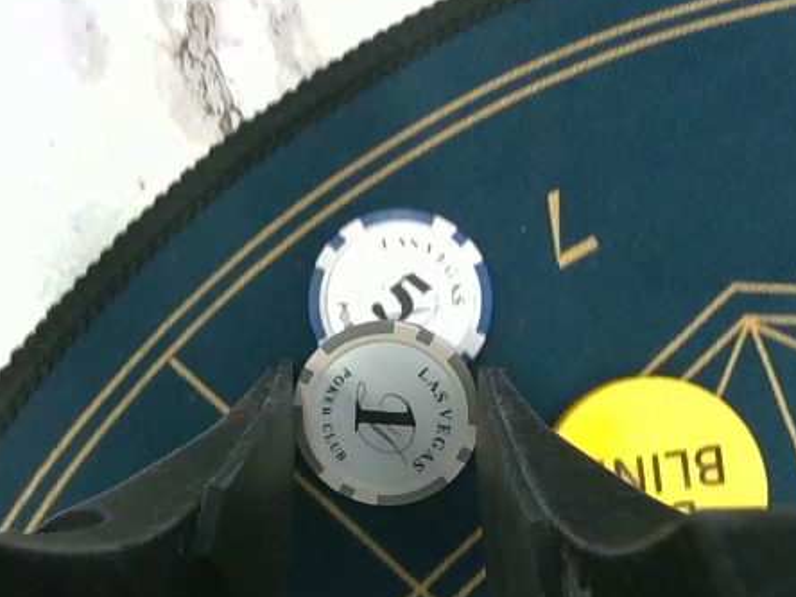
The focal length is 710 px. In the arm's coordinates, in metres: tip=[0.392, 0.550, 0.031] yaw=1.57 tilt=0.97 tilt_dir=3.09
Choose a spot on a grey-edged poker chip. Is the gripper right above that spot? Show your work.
Grey-edged poker chip: at (386, 413)
Spot straight below the gripper: (394, 387)
Error right in the image ~ -0.002 m
Error up in the image ~ -0.005 m
Image right, in the arm's axes = (cos(yaw), sin(yaw)) = (cos(1.57), sin(1.57)) = (0.001, 1.000)
Image up, in the arm's axes = (-sin(yaw), cos(yaw)) = (-1.000, 0.001)
Move = error right * image right + error up * image up = -0.002 * (0.001, 1.000) + (-0.005) * (-1.000, 0.001) = (0.005, -0.002) m
Target = tip + move = (0.392, 0.550) + (0.005, -0.002) = (0.397, 0.548) m
Length of the move = sqrt(0.005**2 + (-0.002)**2) = 0.005 m
Lined up (within 0.02 m)? 0.005 < 0.02, so yes
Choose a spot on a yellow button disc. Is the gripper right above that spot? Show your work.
Yellow button disc: at (667, 438)
Spot straight below the gripper: (394, 387)
Error right in the image ~ 0.059 m
Error up in the image ~ -0.012 m
Image right, in the arm's axes = (cos(yaw), sin(yaw)) = (cos(1.57), sin(1.57)) = (0.001, 1.000)
Image up, in the arm's axes = (-sin(yaw), cos(yaw)) = (-1.000, 0.001)
Move = error right * image right + error up * image up = 0.059 * (0.001, 1.000) + (-0.012) * (-1.000, 0.001) = (0.012, 0.059) m
Target = tip + move = (0.392, 0.550) + (0.012, 0.059) = (0.404, 0.609) m
Length of the move = sqrt(0.012**2 + 0.059**2) = 0.060 m
Lined up (within 0.02 m)? 0.060 >= 0.02, so no
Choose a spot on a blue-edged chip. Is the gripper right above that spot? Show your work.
Blue-edged chip: at (402, 276)
Spot straight below the gripper: (394, 387)
Error right in the image ~ 0.002 m
Error up in the image ~ 0.024 m
Image right, in the arm's axes = (cos(yaw), sin(yaw)) = (cos(1.57), sin(1.57)) = (0.001, 1.000)
Image up, in the arm's axes = (-sin(yaw), cos(yaw)) = (-1.000, 0.001)
Move = error right * image right + error up * image up = 0.002 * (0.001, 1.000) + 0.024 * (-1.000, 0.001) = (-0.024, 0.002) m
Target = tip + move = (0.392, 0.550) + (-0.024, 0.002) = (0.368, 0.552) m
Length of the move = sqrt((-0.024)**2 + 0.002**2) = 0.024 m
Lined up (within 0.02 m)? 0.024 >= 0.02, so no
